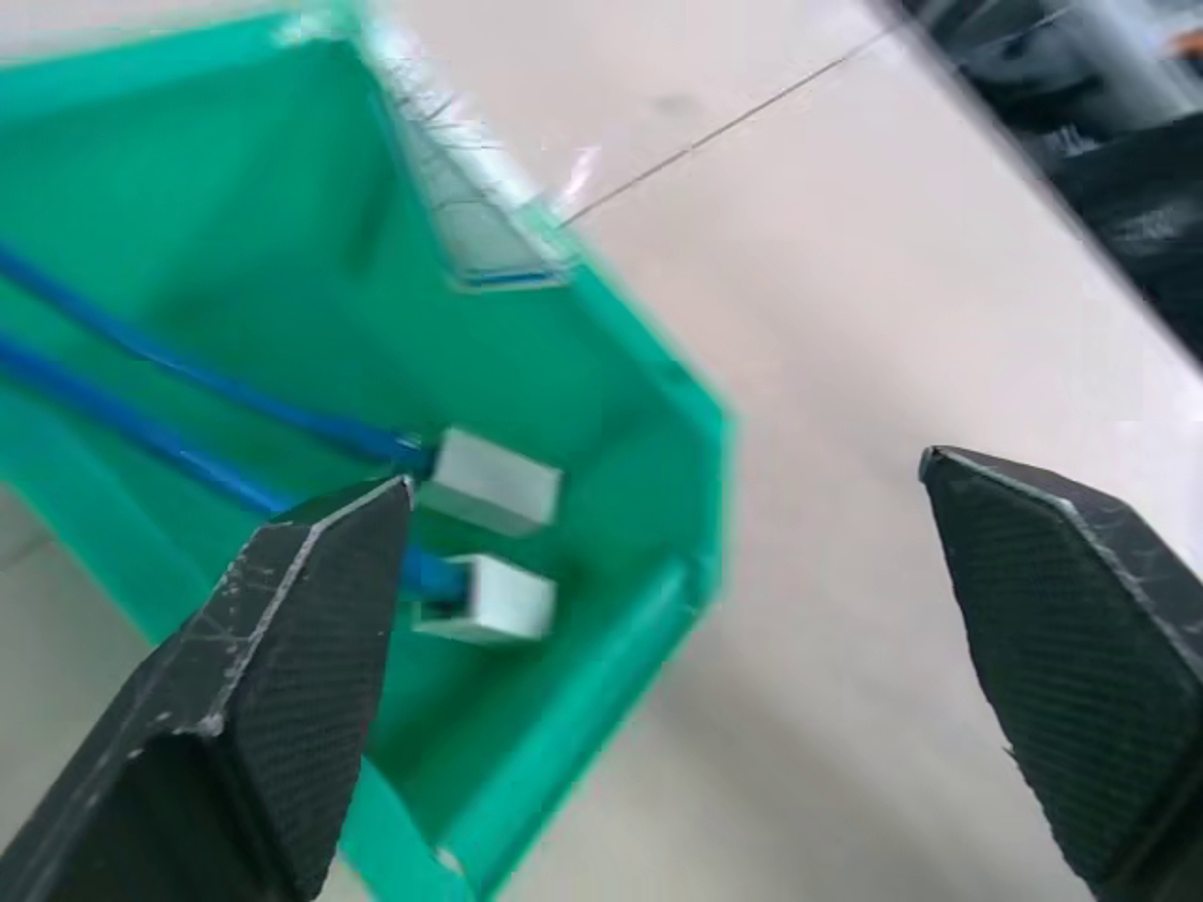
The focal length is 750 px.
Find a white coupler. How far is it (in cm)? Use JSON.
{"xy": [485, 598], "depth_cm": 18.7}
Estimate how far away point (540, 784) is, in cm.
14.5
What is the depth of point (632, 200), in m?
0.338
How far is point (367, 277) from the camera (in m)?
0.223
